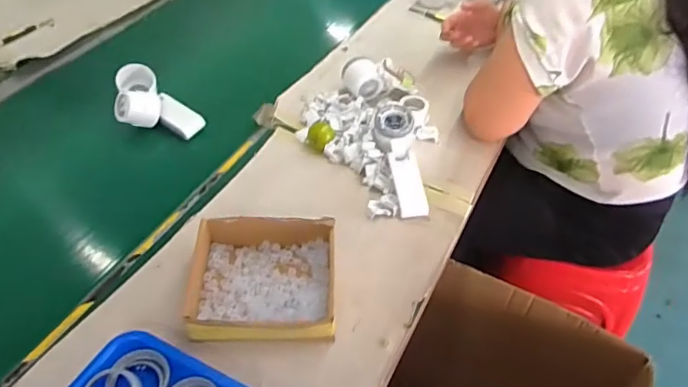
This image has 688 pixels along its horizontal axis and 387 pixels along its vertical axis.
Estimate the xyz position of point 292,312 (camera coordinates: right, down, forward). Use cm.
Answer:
(-5.8, 13.4, 59.8)

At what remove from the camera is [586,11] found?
0.68 meters

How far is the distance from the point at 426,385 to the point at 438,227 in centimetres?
76.1

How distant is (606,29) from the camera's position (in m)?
0.68

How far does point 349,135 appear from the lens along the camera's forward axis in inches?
31.86

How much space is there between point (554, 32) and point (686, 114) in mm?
237

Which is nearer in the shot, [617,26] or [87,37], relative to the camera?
[617,26]

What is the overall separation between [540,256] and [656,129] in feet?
1.31

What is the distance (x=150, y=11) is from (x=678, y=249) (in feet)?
6.34

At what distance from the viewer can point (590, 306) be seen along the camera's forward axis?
1098mm

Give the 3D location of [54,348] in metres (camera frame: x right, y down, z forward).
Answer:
(-0.318, 0.170, 0.583)

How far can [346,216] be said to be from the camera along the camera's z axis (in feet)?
2.40

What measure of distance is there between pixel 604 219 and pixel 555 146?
0.685 ft

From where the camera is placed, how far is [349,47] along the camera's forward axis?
1.03 m

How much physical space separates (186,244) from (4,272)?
41.4 cm

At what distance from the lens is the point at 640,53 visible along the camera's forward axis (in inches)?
27.72

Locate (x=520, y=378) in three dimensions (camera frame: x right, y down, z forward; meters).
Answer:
(0.382, 0.399, 1.144)

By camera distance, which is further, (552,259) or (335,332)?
(552,259)

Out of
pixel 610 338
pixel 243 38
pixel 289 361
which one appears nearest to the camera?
pixel 289 361

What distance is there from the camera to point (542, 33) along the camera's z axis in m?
0.70

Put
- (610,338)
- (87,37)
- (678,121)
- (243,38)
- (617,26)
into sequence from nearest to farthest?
1. (617,26)
2. (678,121)
3. (610,338)
4. (87,37)
5. (243,38)

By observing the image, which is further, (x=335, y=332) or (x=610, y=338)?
(x=610, y=338)

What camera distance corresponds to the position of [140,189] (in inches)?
41.26
